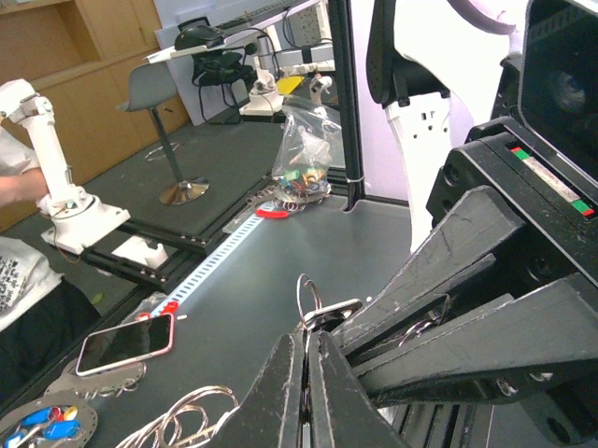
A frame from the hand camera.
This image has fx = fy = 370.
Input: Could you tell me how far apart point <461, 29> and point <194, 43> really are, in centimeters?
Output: roughly 48.6 cm
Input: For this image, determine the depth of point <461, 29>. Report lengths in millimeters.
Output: It's about 261 mm away.
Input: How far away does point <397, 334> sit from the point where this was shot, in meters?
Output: About 0.115 m from the camera.
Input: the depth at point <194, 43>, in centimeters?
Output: It's 61.5 cm away.
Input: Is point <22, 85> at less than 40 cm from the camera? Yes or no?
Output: No
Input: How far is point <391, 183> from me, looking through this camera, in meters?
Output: Looks like 0.786 m.
